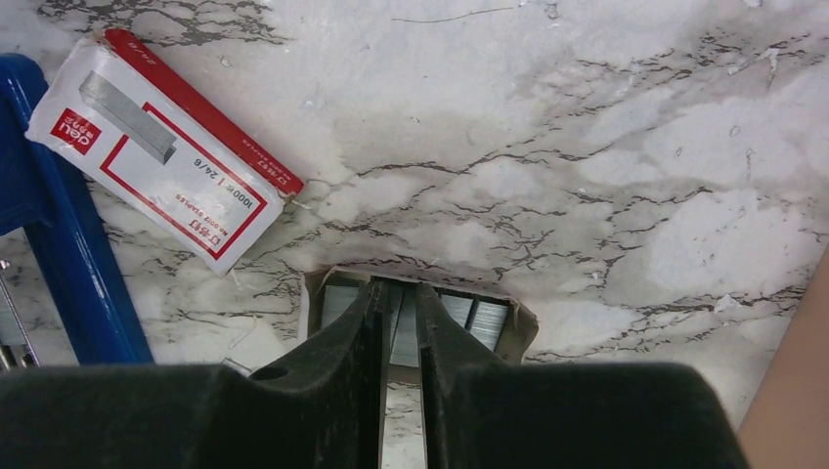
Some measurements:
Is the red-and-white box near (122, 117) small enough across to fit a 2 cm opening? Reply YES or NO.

NO.

